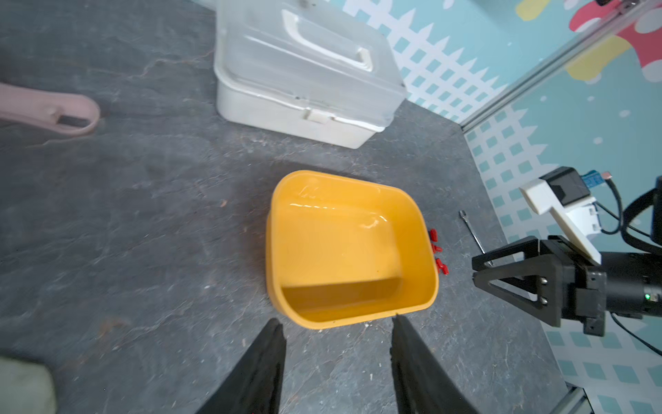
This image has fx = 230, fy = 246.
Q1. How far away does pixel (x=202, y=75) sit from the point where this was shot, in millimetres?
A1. 334 mm

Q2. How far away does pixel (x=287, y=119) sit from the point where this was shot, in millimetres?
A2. 334 mm

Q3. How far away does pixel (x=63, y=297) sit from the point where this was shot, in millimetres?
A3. 188 mm

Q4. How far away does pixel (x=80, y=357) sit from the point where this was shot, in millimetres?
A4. 181 mm

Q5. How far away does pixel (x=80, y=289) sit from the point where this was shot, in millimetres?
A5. 194 mm

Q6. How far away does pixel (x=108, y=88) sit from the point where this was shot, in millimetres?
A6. 263 mm

